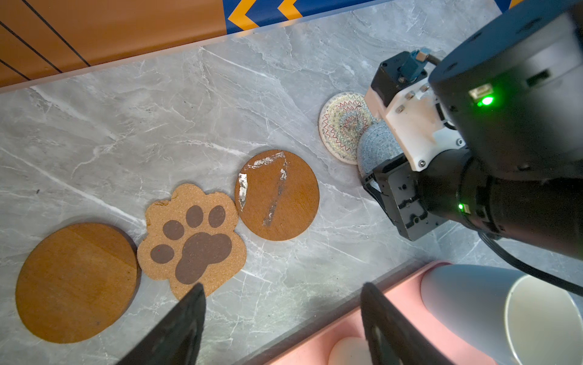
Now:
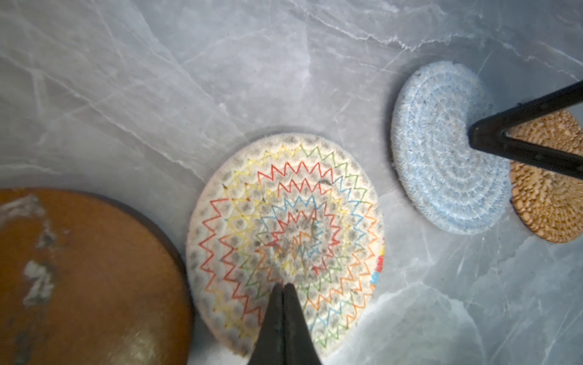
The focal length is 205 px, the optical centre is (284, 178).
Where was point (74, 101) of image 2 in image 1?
[276, 126]
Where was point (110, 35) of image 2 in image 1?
[284, 106]
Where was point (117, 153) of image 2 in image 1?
[287, 141]
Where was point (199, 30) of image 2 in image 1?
[309, 102]
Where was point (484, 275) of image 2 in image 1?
hidden
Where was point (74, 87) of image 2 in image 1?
[275, 122]
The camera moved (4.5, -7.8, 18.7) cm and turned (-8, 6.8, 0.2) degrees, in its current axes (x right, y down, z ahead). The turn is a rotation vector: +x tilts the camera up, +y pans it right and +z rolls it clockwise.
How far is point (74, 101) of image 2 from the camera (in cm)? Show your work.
Match in image 1: (276, 126)
Lens distortion: small
Corrected for the turn = (276, 126) rotated by (8, -6.8, -0.2) degrees = (250, 93)
Disparity in x = 250 - 74 = 176 px
Pixels from centre = 250 - 284 = -34 px
Depth = (focal length * move right - pixels from centre * move ahead) / disparity = (205 * 4.5 - (-34) * 18.7) / 176 = (922.5 - (-635.8)) / 176 = 1558.3 / 176 = 8.9 cm
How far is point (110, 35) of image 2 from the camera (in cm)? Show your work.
Match in image 1: (284, 106)
Lens distortion: small, but non-square pixels can throw off triangulation
Depth by eye ≈ 9.4 cm
